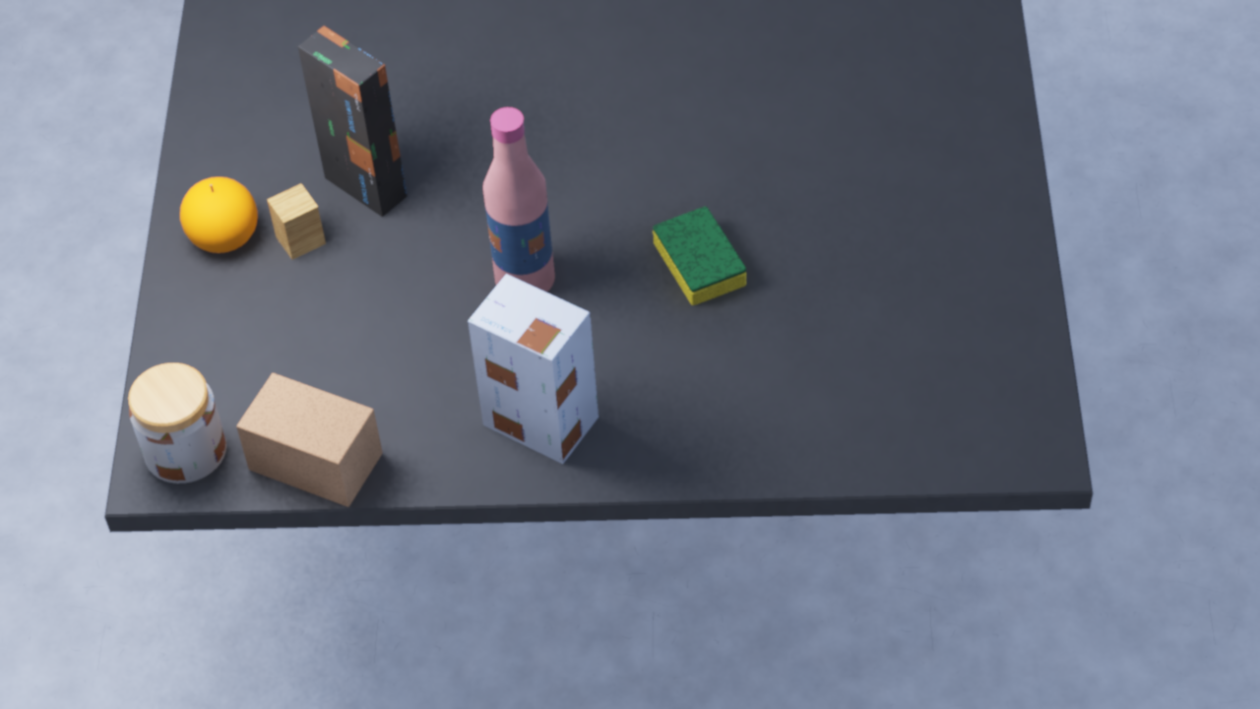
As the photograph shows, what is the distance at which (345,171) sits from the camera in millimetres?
2467

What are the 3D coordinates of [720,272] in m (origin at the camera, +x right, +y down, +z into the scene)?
(0.089, -0.081, 2.380)

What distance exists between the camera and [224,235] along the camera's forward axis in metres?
2.410

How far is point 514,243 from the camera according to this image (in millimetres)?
2333

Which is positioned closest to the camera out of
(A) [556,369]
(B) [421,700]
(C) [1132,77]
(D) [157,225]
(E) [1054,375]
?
(A) [556,369]

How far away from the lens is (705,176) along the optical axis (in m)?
2.493

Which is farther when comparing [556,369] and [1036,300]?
[1036,300]

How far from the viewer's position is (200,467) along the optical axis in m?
2.266

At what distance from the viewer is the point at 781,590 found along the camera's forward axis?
9.704 feet

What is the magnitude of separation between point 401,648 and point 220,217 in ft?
2.403

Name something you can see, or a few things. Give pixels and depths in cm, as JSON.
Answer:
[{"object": "bottle", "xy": [517, 207], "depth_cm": 229.2}]

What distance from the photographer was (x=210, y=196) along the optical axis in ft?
7.899

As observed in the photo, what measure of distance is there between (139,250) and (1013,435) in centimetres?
149.3

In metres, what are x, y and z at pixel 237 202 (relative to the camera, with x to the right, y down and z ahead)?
(-0.392, -0.152, 2.412)

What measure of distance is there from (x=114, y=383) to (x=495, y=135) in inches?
44.41

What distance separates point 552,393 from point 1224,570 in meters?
1.123

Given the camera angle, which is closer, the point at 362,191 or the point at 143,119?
the point at 362,191

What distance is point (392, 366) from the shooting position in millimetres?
2358
